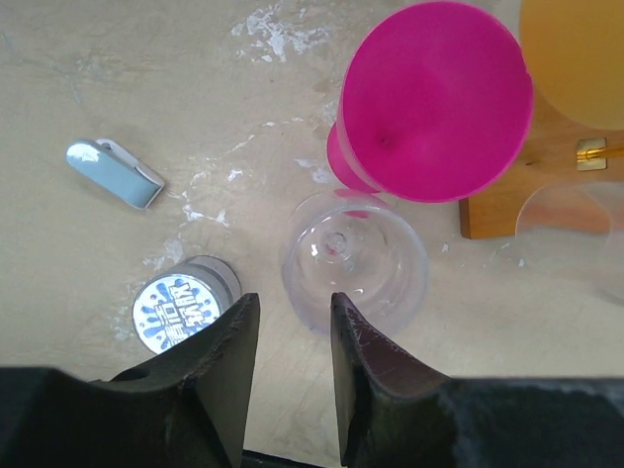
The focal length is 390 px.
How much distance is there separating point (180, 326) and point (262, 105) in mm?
185

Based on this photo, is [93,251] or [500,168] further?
[93,251]

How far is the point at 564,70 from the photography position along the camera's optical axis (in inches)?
5.71

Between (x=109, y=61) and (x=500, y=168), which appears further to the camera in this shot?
(x=109, y=61)

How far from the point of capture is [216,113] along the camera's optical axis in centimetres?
31.8

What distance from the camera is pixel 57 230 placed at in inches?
12.77

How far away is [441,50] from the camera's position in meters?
0.18

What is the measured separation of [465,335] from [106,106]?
36.6cm

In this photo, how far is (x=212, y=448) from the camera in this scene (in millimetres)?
76

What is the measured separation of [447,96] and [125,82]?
0.837 ft

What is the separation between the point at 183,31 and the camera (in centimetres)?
31.1

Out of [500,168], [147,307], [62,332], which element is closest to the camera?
[500,168]

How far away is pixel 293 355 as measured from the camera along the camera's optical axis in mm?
341

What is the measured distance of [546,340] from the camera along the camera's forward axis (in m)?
0.35

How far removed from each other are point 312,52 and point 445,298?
23.9cm

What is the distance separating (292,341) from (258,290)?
0.06m

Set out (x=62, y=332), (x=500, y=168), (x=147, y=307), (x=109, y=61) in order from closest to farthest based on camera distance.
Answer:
(x=500, y=168) → (x=147, y=307) → (x=109, y=61) → (x=62, y=332)

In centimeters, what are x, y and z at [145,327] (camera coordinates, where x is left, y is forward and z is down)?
(11.4, 26.3, 6.4)

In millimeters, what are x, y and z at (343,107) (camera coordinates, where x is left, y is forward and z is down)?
(-13, 161, -53)

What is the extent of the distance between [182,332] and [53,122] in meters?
0.21

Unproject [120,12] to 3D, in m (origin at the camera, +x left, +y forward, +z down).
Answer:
(0.154, 0.308, -0.178)

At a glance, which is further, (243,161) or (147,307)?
(243,161)

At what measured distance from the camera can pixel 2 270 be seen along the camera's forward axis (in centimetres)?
32.7
